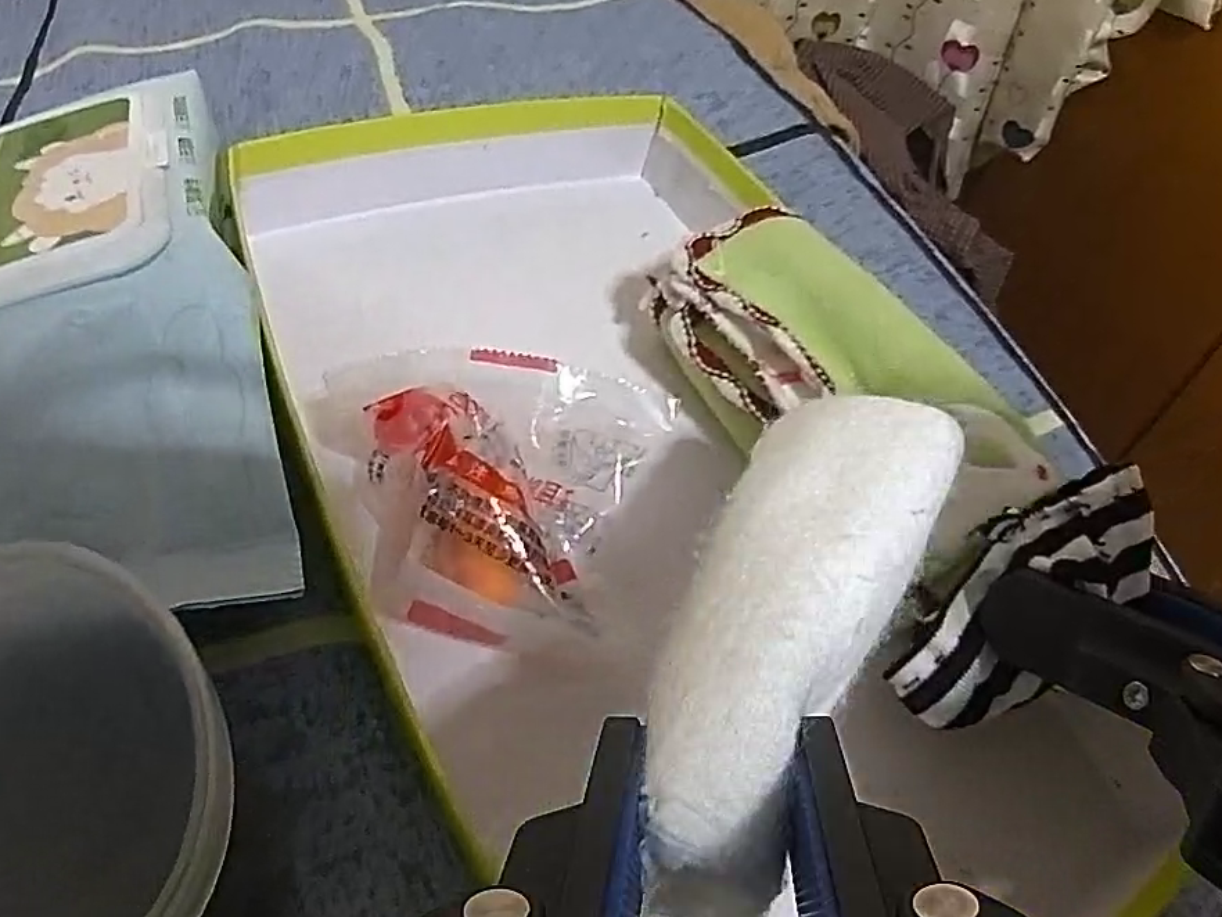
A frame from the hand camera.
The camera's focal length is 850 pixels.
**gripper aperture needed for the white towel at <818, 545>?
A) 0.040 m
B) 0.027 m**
B

